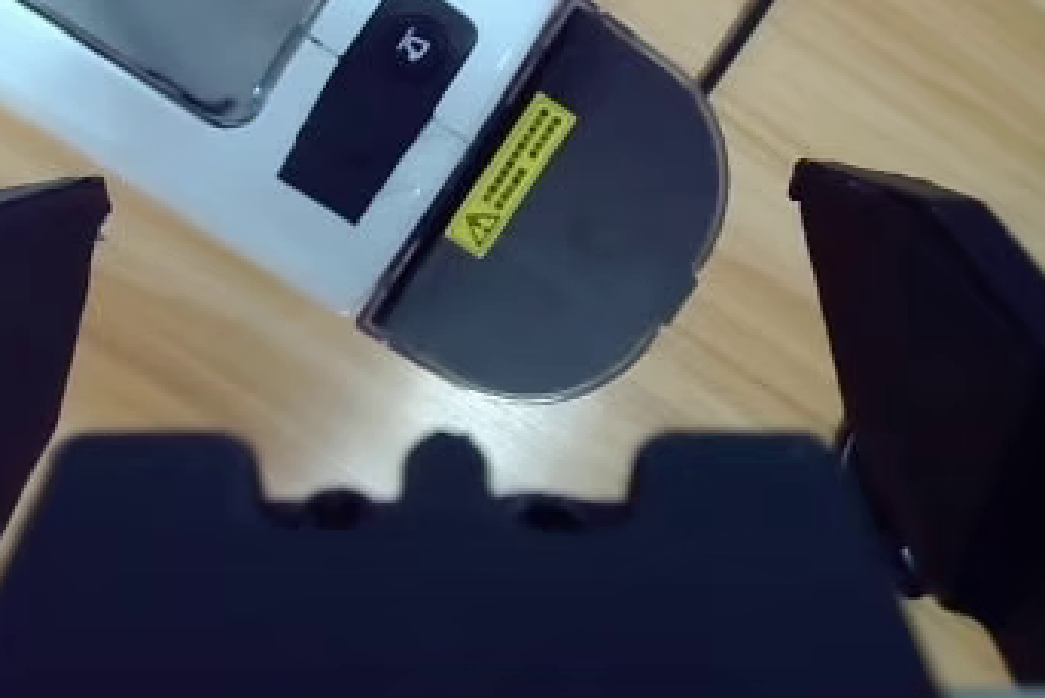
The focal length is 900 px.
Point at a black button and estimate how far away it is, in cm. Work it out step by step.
Position in the image: (409, 50)
Endpoints: (315, 200), (439, 1)
Apparent size = √((439 - 315)² + (200 - 1)²) = 234 px
Physical size ≈ 4.7 cm
Depth = focal length · physical size / apparent size = 900 · 4.7 / 234 = 18.1 cm
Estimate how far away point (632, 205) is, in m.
0.238
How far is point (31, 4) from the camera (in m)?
0.182
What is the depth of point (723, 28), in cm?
40.3
